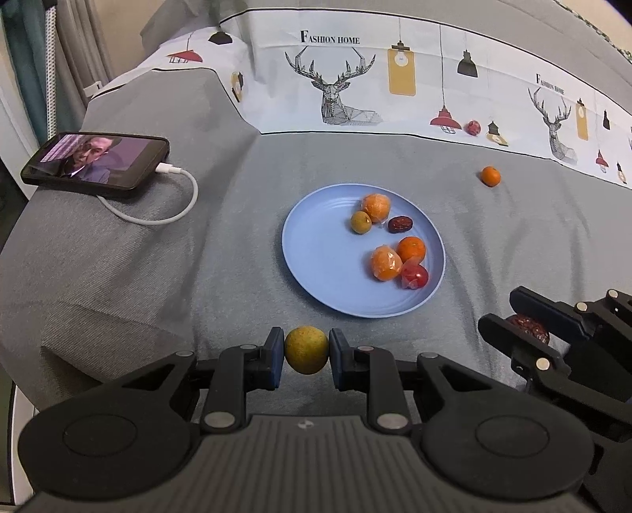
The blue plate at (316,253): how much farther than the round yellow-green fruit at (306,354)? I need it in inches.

8.8 inches

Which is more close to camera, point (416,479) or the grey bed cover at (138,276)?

point (416,479)

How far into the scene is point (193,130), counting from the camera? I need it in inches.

11.8 inches

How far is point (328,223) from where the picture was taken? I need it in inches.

14.8 inches

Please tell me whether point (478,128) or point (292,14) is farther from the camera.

point (478,128)

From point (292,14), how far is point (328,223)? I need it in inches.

18.6 inches

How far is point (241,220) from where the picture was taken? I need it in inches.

14.8 inches

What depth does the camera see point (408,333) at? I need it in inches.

11.8 inches

